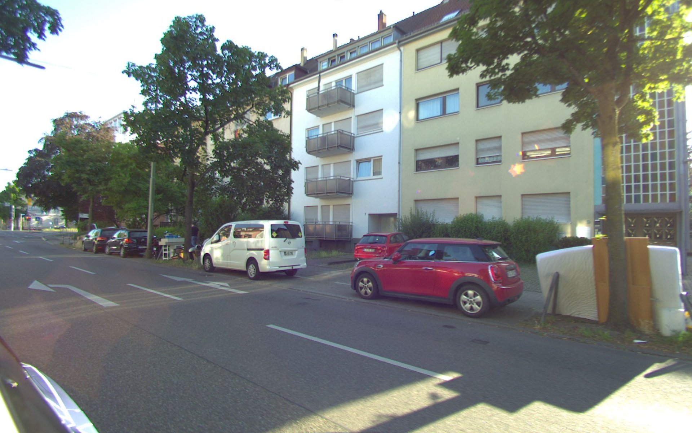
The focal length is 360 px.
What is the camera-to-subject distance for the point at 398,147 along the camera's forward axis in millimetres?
20702

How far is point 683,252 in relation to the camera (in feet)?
17.7

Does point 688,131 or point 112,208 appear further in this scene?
point 112,208

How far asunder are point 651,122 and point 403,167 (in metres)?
12.6

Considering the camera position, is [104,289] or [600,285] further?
[104,289]

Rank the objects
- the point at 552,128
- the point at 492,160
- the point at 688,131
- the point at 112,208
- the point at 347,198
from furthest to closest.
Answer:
the point at 112,208 > the point at 347,198 > the point at 492,160 > the point at 552,128 > the point at 688,131

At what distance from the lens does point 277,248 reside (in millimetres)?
10904

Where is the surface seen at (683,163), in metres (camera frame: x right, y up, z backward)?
(12.07, 1.77, -12.64)

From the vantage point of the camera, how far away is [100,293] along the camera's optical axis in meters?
8.11

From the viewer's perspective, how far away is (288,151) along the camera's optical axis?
1365 cm

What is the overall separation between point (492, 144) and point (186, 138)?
13608mm

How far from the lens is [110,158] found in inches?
1052

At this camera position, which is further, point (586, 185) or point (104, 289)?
point (586, 185)

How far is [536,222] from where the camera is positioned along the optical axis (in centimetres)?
1510

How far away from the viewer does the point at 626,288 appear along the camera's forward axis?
222 inches

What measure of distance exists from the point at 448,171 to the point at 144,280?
566 inches

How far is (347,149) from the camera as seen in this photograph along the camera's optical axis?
74.1 feet

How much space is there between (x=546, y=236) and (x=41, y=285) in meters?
16.6

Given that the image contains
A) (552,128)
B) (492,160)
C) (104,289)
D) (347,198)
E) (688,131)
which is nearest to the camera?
(104,289)

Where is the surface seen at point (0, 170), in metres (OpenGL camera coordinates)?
(-40.87, 5.21, -43.16)

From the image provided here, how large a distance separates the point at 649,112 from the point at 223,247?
12.0m

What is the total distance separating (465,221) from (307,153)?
11.6 metres

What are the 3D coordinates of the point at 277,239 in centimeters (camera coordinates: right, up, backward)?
(-192, -71, -1098)
